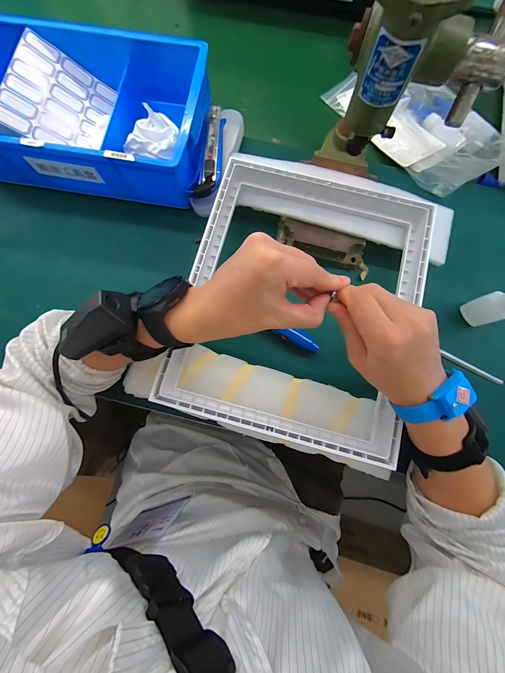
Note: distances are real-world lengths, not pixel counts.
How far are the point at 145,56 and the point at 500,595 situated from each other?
759 mm

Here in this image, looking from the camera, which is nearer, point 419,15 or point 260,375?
point 419,15

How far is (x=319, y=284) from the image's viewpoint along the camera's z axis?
215mm

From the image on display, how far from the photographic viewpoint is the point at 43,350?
25.9cm

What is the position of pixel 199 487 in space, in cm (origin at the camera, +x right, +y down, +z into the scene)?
(-8.7, 24.9, 43.5)

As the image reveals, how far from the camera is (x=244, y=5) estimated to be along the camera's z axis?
56.8 centimetres

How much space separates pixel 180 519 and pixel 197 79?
571 millimetres

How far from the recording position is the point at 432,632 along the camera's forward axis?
8.40 inches

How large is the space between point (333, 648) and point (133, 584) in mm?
159

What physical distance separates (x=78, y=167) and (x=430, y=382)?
497mm

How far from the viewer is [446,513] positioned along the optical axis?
27.3 centimetres

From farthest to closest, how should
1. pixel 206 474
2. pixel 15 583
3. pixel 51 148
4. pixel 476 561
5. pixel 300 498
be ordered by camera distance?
pixel 300 498
pixel 206 474
pixel 51 148
pixel 476 561
pixel 15 583

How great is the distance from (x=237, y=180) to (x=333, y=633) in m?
0.479

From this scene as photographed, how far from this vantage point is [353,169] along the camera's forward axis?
38.1cm

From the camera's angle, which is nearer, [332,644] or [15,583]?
[15,583]

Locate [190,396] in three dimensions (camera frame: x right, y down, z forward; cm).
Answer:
(-7.4, 7.1, 31.2)

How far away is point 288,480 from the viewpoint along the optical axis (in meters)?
0.525

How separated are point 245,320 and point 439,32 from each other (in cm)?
25.7

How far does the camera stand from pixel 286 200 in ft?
1.192

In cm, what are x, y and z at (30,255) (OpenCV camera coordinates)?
(-35.2, -12.9, 42.0)

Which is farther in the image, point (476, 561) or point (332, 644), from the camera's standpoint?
point (476, 561)

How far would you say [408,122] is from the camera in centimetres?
40.8

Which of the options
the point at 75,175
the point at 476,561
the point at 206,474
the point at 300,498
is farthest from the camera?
the point at 300,498
